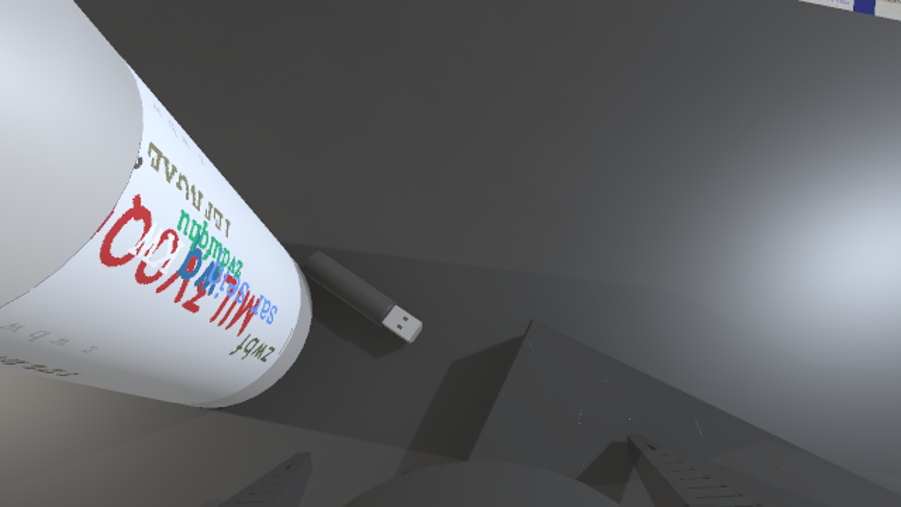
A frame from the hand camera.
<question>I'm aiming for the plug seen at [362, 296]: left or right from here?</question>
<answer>Left.</answer>
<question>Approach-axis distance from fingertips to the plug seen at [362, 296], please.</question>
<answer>3.7cm.</answer>
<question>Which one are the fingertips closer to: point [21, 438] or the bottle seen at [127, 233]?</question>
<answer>The bottle seen at [127, 233].</answer>
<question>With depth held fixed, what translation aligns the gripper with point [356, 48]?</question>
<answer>Left: 5.0cm, up: 14.1cm.</answer>
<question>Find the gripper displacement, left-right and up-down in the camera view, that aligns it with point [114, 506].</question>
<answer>Left: 11.9cm, down: 2.8cm.</answer>
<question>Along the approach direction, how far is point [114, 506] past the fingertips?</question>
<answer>1.5cm.</answer>
